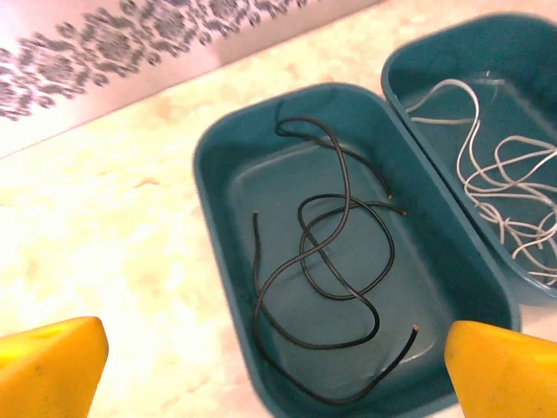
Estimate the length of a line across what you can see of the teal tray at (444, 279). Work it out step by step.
Real span ≈ 16.4 cm
Edge pixels: (226, 295), (468, 219)
Span in pixels = √((468 − 226)² + (295 − 219)²) = 254 px
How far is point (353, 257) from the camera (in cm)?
28.5
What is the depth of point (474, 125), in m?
0.298
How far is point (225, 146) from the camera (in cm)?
29.8
